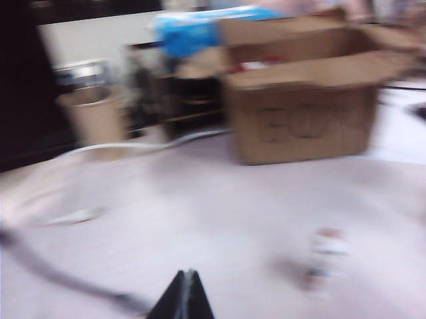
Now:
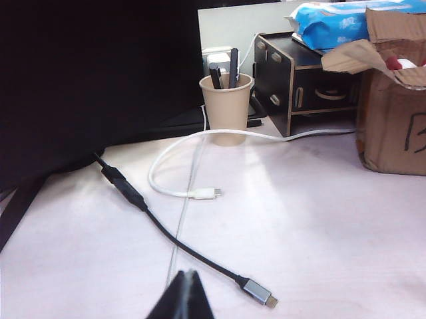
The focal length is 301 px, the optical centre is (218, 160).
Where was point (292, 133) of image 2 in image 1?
[174, 139]
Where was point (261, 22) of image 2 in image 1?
[132, 32]
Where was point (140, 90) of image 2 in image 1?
out of view
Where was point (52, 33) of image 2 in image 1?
out of view
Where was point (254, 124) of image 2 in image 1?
[138, 134]
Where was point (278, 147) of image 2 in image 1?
[162, 155]
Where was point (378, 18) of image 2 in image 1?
[225, 26]
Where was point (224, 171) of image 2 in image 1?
[107, 187]
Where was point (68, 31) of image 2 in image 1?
out of view
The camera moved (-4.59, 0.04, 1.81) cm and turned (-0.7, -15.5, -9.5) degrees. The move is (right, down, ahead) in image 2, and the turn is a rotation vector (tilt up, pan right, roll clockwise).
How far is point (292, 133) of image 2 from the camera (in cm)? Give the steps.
Same point in image 1: (174, 139)
Lens distortion: small
Corrected for the turn = (174, 139) rotated by (0.7, 15.5, 9.5) degrees = (260, 135)
Disparity in x = 260 - 292 = -32 px
Pixels from centre = 260 - 218 = 42 px
Depth = (focal length × move right - pixels from centre × move ahead) / disparity = (301 × (-4.59) - 42 × 1.81) / (-32) = (-1381.59 - 76.02) / (-32) = -1457.61 / (-32) = 45.6 cm
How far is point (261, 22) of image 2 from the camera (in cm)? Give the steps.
Same point in image 1: (132, 32)
Lens distortion: small
Corrected for the turn = (132, 32) rotated by (0.7, 15.5, 9.5) degrees = (237, 26)
Disparity in x = 237 - 261 = -24 px
Pixels from centre = 237 - 218 = 19 px
Depth = (focal length × move right - pixels from centre × move ahead) / disparity = (301 × (-4.59) - 19 × 1.81) / (-24) = (-1381.59 - 34.39) / (-24) = -1415.98 / (-24) = 59.0 cm
